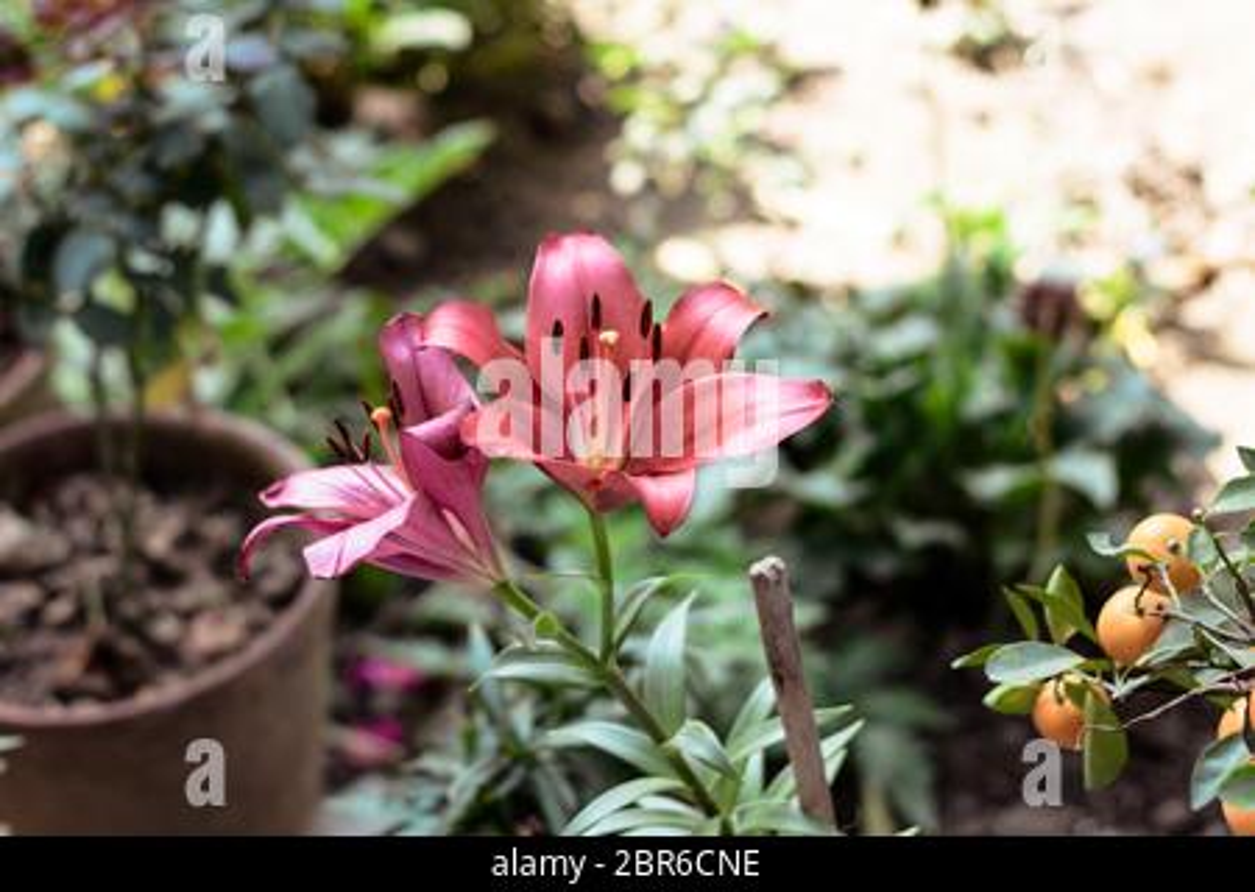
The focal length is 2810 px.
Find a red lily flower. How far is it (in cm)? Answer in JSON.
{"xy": [620, 383], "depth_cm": 120.2}
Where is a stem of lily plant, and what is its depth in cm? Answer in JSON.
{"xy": [614, 689], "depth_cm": 125.8}
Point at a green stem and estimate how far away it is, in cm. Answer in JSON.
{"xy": [1044, 466], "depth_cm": 209.7}
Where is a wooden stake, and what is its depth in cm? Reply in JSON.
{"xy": [790, 687], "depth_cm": 121.0}
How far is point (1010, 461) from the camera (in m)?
2.18
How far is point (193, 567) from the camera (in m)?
2.09
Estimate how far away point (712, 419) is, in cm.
117.9
